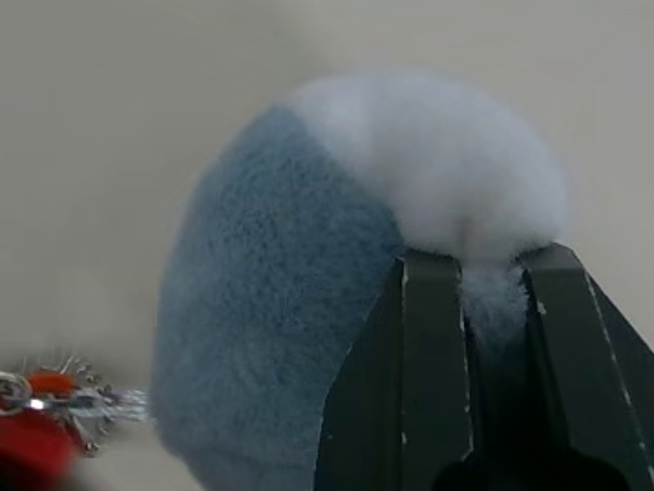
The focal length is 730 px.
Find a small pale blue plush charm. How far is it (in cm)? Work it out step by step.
Pixel: (360, 170)
Edges: (161, 436), (533, 129)
Size in the image = sqrt((533 - 161)**2 + (436 - 129)**2) = 482 px
True size ~ 7.0 cm
Depth = focal length * true size / size in the image = 730 * 7.0 / 482 = 10.6 cm
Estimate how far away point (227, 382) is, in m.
0.100
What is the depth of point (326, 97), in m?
0.109
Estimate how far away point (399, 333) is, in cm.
7.3
